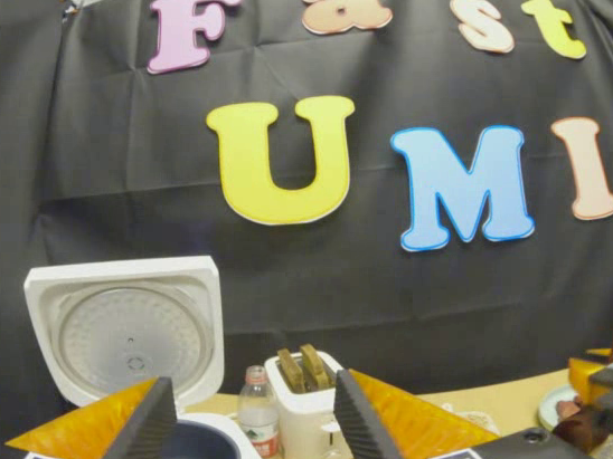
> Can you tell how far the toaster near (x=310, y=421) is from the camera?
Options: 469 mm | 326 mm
469 mm
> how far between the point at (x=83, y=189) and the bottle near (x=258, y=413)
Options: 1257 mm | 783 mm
783 mm
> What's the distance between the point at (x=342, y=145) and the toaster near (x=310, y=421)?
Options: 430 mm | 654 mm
654 mm
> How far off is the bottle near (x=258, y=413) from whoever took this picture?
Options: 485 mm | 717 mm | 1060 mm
485 mm
